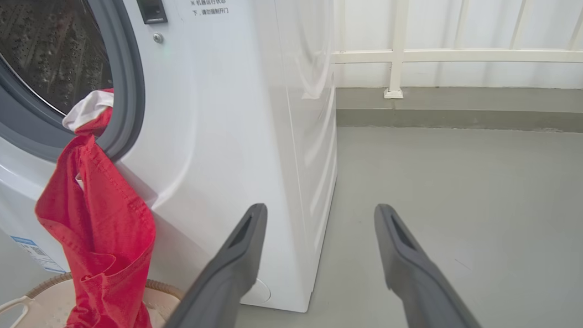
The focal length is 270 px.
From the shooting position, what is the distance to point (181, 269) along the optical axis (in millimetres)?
428

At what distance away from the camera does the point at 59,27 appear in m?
0.572

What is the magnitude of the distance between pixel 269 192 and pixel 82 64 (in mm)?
574

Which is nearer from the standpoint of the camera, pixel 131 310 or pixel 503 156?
pixel 131 310

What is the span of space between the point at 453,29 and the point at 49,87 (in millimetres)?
1159

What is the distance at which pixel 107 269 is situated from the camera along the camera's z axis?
0.312 meters

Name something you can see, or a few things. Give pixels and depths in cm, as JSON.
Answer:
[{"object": "white railing", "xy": [455, 55], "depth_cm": 93.9}, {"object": "washing machine", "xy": [223, 108], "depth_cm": 25.3}]

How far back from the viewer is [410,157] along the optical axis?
0.819m

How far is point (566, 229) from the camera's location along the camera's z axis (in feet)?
1.691

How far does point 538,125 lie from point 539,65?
301mm

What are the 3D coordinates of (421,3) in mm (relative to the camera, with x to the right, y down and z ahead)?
(458, -564, 960)

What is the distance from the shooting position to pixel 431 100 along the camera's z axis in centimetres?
100.0

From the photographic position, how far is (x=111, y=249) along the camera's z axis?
0.332 metres

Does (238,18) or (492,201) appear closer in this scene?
(238,18)

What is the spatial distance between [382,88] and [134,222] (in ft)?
3.486

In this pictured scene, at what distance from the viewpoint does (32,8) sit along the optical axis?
500 mm

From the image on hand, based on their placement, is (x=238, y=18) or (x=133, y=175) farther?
(x=133, y=175)

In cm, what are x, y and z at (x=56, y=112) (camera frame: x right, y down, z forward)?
(-36.1, -7.9, 44.1)
